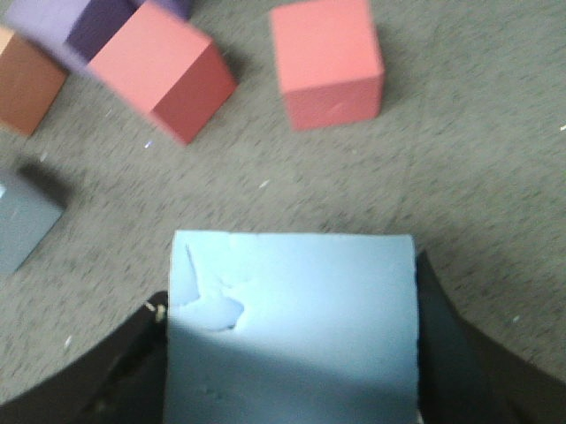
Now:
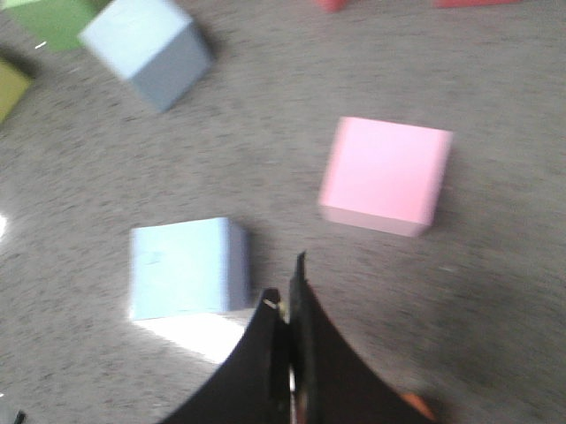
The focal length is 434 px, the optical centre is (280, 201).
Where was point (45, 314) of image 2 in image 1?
out of view
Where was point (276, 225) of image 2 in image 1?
hidden
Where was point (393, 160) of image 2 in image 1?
hidden
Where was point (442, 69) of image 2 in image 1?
[319, 197]
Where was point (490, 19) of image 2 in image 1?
[365, 136]
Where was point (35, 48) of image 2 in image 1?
out of view
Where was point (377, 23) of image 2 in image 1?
[246, 149]
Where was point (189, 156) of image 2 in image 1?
[46, 323]
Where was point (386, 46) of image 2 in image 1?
[258, 174]
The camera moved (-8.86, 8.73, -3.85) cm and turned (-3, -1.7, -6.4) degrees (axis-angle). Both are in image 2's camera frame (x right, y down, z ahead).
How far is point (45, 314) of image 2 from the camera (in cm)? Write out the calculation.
Match in image 1: out of view, so can't triangulate
Depth ~ 34.3 cm
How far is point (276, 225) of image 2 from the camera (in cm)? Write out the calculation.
Match in image 1: hidden, so can't triangulate
Depth ~ 33.1 cm
